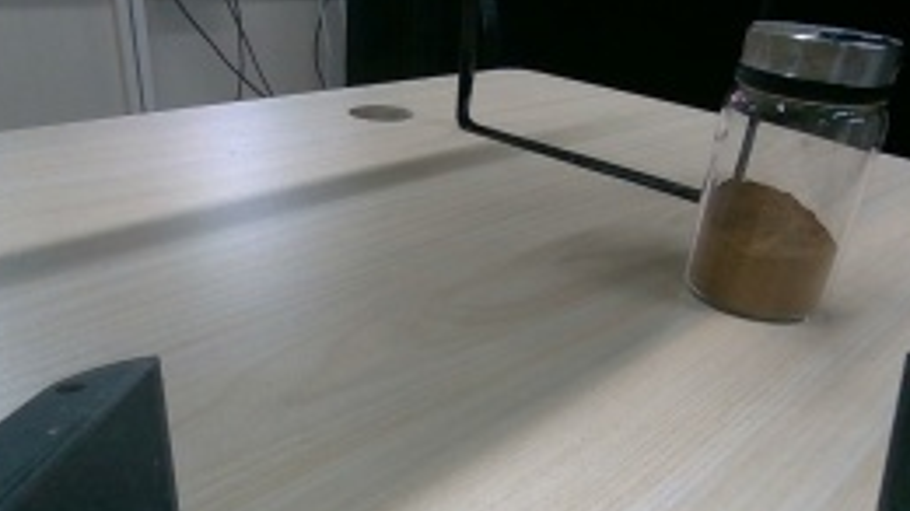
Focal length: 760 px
1. Toward the jar at pixel (x=803, y=124), how far does the silver lid at pixel (x=792, y=50) need to go in each camera direction: left/right, up/down, forward/back? Report lengths in centimetres. Count right and up and forward as positive.
+0.7, -2.3, +0.8
2. If the gripper fingers can only open to 10cm, is the jar too wide to fit between them?
No.
